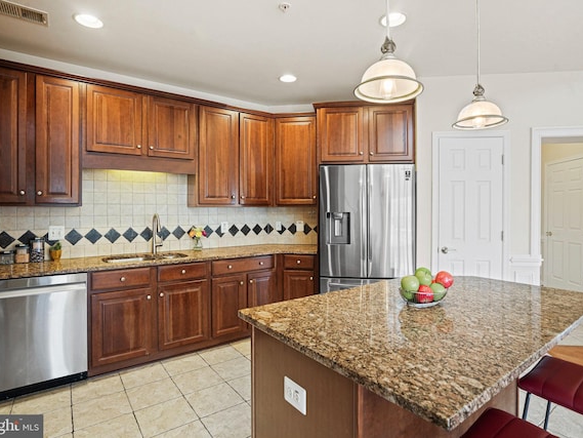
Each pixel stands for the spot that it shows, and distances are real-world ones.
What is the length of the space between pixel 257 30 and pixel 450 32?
140cm

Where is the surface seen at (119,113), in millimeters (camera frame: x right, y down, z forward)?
(-1509, -927, 3084)

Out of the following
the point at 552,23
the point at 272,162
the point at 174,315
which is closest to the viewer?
the point at 552,23

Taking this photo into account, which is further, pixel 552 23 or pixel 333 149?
pixel 333 149

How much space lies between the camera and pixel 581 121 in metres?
3.16

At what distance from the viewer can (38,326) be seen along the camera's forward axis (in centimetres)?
251

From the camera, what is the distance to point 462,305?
1.64 metres

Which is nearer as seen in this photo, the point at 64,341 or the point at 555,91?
the point at 64,341

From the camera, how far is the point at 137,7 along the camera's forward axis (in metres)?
2.25

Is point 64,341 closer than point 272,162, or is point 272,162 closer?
point 64,341

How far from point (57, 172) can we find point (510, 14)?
11.5 ft

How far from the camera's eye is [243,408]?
2.36 meters

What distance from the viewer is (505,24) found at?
2.38m

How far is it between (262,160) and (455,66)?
2.13 m

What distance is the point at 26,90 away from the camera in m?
2.70

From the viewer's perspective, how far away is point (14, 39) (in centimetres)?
267

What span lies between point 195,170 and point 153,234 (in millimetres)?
763

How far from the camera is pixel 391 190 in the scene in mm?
3388

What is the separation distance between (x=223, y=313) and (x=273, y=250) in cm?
83

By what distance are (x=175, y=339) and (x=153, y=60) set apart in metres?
2.45

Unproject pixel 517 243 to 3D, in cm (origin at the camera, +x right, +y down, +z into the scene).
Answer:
(216, 23, 325)

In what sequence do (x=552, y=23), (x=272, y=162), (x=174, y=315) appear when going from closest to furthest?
(x=552, y=23)
(x=174, y=315)
(x=272, y=162)

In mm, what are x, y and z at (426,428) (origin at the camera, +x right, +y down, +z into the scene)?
(501, 774, 1272)
